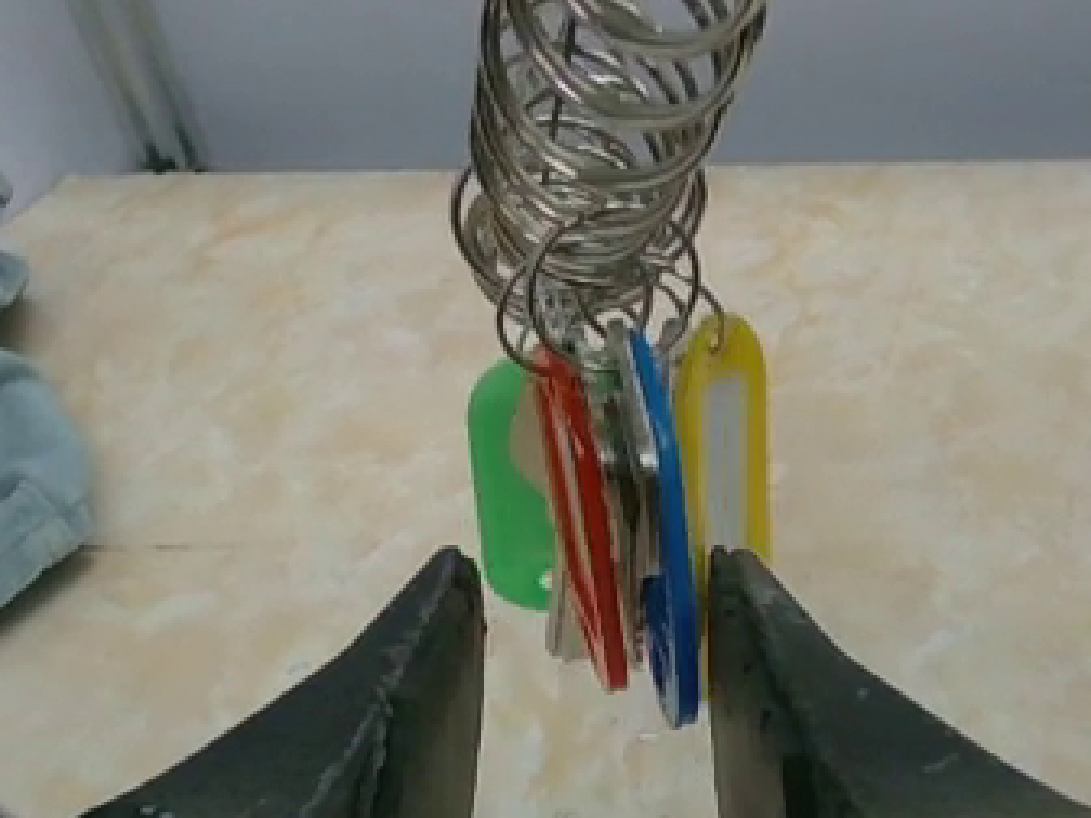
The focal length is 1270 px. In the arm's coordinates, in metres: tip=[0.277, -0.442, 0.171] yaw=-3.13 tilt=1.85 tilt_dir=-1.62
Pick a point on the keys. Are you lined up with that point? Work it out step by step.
Keys: at (605, 498)
Going straight down, the gripper lands at: (596, 580)
Offset right in the picture ≈ 0.005 m
Offset up in the picture ≈ -0.006 m, ignoring height (the point only appears above the landing spot because of the viewpoint)
Picture right, in the arm's axes = (cos(yaw), sin(yaw)) = (cos(-3.13), sin(-3.13)) = (-1.000, -0.012)
Picture up, in the arm's axes = (-sin(yaw), cos(yaw)) = (0.012, -1.000)
Move = offset right * picture right + offset up * picture up = 0.005 * (-1.000, -0.012) + (-0.006) * (0.012, -1.000) = (-0.005, 0.006) m
Goal = tip + move = (0.277, -0.442) + (-0.005, 0.006) = (0.272, -0.436) m
Length of the move = sqrt((-0.005)^2 + 0.006^2) = 0.008 m
Lined up (within 0.02 m)? 0.008 < 0.02, so yes
